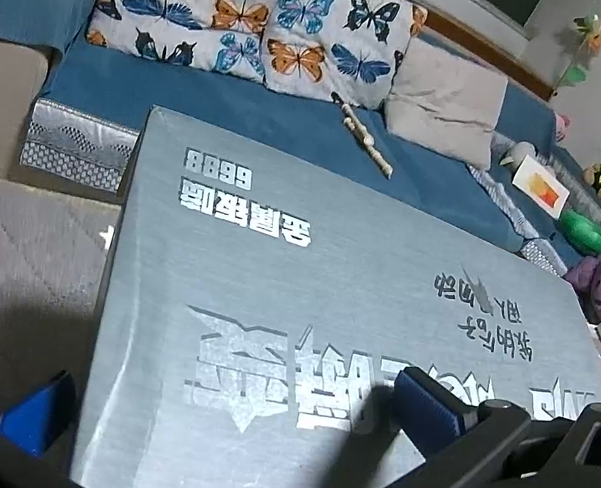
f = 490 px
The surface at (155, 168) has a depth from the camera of 15.5 cm.
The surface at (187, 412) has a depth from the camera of 11.7 cm.
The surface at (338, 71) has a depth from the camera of 163.3 cm.
